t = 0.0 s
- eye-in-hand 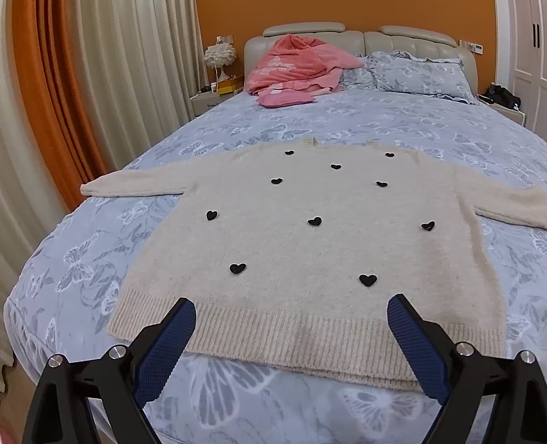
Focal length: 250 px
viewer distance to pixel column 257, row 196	0.44 m
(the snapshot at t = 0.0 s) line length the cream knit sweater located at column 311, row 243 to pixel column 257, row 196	0.15 m
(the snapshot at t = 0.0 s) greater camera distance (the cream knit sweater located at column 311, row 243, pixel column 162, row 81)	pixel column 162, row 81
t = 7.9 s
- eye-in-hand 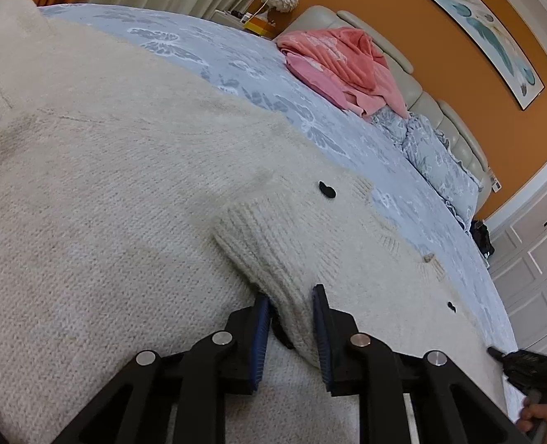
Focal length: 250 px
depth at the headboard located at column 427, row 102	1.31 m
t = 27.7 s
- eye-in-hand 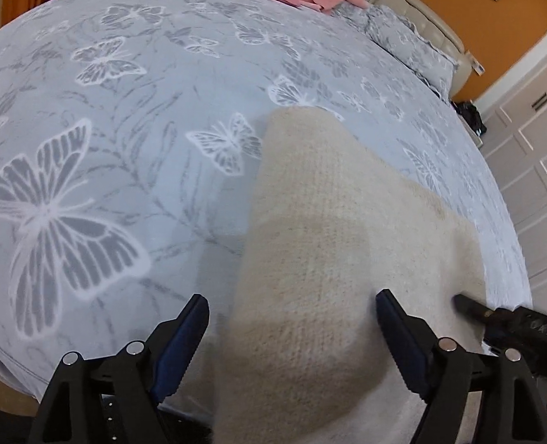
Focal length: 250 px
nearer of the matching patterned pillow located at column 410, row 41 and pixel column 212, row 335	pixel column 212, row 335
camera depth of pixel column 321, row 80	0.38 m
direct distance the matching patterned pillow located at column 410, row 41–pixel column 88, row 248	1.67 m
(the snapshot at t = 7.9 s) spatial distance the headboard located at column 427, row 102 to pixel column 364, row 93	0.67 m
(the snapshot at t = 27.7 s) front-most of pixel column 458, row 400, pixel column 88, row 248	pixel column 458, row 400
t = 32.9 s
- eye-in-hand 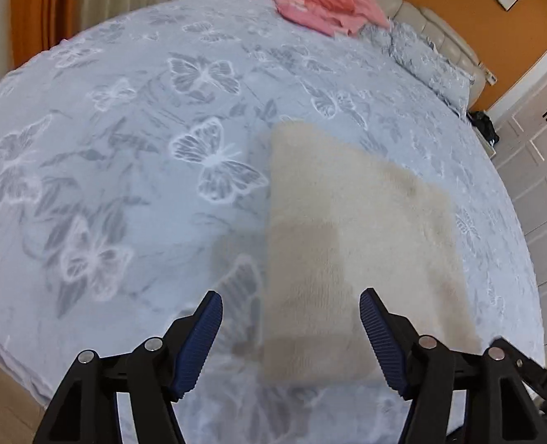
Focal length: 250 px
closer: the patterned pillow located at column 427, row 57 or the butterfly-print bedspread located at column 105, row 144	the butterfly-print bedspread
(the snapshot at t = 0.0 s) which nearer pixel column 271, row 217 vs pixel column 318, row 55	pixel column 271, row 217
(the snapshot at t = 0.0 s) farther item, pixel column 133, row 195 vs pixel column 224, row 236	pixel column 133, row 195
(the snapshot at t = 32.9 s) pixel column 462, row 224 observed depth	0.45 m
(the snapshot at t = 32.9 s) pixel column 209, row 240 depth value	0.23 m
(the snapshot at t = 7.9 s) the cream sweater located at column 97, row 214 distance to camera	0.09 m
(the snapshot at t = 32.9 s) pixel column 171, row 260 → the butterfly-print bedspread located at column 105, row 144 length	0.16 m
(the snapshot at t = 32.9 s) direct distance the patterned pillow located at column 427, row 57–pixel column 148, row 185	1.63 m
